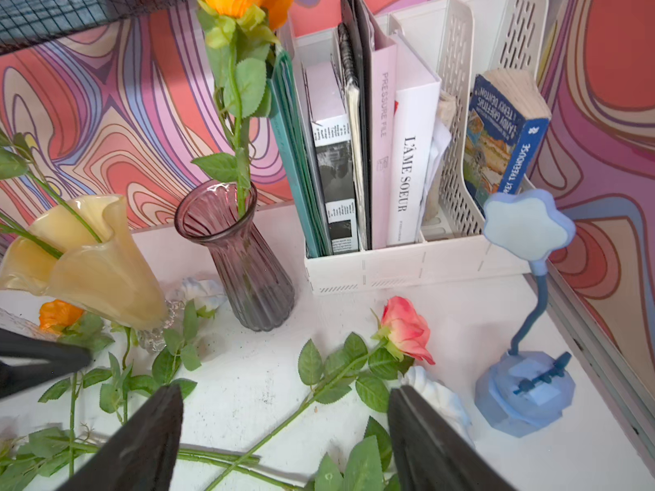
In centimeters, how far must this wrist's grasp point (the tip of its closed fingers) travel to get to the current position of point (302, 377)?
28.8

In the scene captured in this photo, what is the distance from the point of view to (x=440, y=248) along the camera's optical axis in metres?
0.396

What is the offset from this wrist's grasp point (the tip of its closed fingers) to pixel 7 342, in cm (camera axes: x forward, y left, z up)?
(5.4, 19.2, -0.8)

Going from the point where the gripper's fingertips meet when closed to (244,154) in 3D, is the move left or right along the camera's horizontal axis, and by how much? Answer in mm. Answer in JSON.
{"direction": "left", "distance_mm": 63}

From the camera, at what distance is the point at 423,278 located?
444 millimetres

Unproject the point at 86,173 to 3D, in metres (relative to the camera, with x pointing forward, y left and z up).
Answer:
(0.538, 0.533, 0.149)

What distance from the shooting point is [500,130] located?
38.3cm

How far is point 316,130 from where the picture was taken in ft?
0.953

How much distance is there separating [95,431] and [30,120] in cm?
54.2

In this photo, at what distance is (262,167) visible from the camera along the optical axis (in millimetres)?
585

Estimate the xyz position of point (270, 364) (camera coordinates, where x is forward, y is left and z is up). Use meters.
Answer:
(0.397, 0.087, -0.164)

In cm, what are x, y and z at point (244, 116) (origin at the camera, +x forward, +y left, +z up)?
(23.1, 7.3, 10.5)

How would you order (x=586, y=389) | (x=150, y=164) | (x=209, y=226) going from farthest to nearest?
(x=150, y=164) > (x=586, y=389) > (x=209, y=226)

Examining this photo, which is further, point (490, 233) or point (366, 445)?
point (366, 445)

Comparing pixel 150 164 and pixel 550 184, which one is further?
pixel 150 164

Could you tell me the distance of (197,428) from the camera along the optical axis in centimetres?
35.2

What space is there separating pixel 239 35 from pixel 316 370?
346mm

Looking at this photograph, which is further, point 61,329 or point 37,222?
point 61,329

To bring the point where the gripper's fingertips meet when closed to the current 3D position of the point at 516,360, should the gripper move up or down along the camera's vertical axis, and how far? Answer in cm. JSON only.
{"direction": "down", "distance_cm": 5.2}

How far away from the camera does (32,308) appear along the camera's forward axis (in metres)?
0.509

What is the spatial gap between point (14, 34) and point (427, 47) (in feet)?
1.702

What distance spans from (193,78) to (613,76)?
22.44 inches

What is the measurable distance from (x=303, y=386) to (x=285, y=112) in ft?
1.053

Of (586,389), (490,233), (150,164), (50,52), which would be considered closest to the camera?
(490,233)

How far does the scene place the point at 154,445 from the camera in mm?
71

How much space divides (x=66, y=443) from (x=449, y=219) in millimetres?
677

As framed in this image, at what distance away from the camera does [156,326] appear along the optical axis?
1.355 ft
